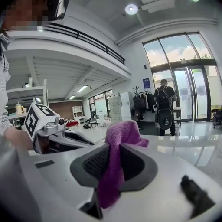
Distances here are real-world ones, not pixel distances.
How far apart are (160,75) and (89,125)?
5.664 meters

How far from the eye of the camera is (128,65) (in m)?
3.073

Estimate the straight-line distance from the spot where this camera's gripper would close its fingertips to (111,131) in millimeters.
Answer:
17

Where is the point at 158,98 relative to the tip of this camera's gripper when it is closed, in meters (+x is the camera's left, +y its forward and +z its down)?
(-1.124, 1.217, -0.350)

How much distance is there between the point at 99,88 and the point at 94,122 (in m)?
2.616

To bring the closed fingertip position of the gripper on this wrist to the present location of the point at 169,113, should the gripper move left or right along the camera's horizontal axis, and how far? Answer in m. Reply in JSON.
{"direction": "right", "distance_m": 1.322}

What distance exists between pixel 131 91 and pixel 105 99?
2217mm

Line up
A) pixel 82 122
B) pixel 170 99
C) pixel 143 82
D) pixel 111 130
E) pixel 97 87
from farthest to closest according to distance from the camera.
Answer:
pixel 82 122
pixel 97 87
pixel 143 82
pixel 170 99
pixel 111 130

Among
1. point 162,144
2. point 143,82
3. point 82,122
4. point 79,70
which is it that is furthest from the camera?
point 82,122

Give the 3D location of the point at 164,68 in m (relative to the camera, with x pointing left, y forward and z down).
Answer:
(-2.478, 2.156, -2.008)

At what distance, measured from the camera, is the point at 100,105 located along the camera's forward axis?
531.7 centimetres

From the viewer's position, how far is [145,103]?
241.8 centimetres

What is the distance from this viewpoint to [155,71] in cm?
249.8

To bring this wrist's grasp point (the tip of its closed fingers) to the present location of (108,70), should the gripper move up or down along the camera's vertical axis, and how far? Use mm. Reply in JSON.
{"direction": "up", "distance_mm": 1567}

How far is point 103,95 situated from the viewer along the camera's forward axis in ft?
16.327

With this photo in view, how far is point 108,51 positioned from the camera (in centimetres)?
229.9

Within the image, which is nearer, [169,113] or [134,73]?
[169,113]

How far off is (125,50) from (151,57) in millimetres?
1549

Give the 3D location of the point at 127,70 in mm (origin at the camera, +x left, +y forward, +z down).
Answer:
(-756, 2779, -1943)

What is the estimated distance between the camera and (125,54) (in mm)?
3030

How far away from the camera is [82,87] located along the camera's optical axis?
10.751 ft

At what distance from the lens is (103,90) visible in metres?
4.824

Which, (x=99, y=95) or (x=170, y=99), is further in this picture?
(x=99, y=95)

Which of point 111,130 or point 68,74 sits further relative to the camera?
point 68,74

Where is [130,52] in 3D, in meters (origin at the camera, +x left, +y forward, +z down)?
(-1.050, 2.826, -3.288)

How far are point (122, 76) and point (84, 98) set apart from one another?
4.031 m

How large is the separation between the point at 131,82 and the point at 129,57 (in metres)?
1.500
